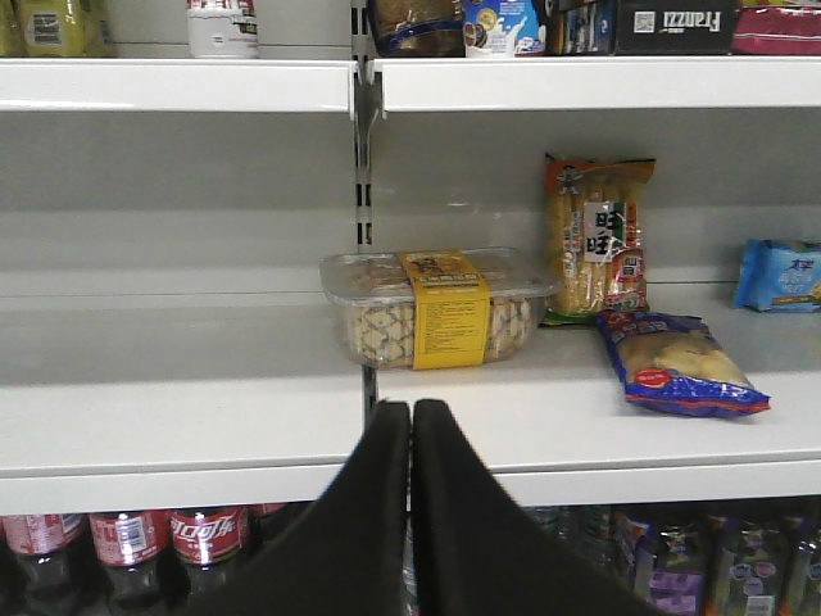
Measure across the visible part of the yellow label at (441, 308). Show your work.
Actual span ≈ 7.2 cm
Opposite edges: (415, 311), (489, 303)
Span in pixels = √((489 − 415)² + (311 − 303)²) = 74 px
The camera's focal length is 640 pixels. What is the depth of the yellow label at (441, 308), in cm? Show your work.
Distance = focal length × actual span / span in pixels = 640 × 7.2 / 74 = 62.3 cm
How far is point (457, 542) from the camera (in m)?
0.072
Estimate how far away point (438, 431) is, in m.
0.102
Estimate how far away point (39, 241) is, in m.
0.776
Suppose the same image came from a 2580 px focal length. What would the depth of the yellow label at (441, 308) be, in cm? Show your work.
Distance = focal length × actual span / span in pixels = 2580 × 7.2 / 74 = 251.0 cm
